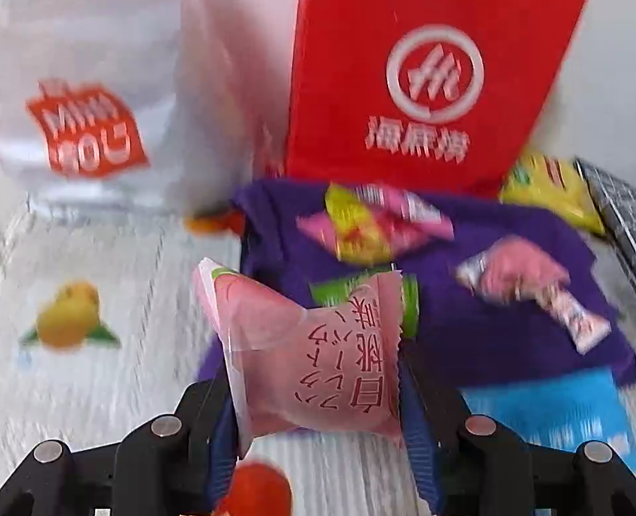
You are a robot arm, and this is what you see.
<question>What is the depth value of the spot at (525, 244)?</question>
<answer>13 in</answer>
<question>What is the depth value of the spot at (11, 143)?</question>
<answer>10 in</answer>
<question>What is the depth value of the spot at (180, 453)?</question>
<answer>3 in</answer>
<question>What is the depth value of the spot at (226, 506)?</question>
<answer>8 in</answer>
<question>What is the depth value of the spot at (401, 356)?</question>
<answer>4 in</answer>
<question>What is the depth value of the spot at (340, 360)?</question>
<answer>4 in</answer>
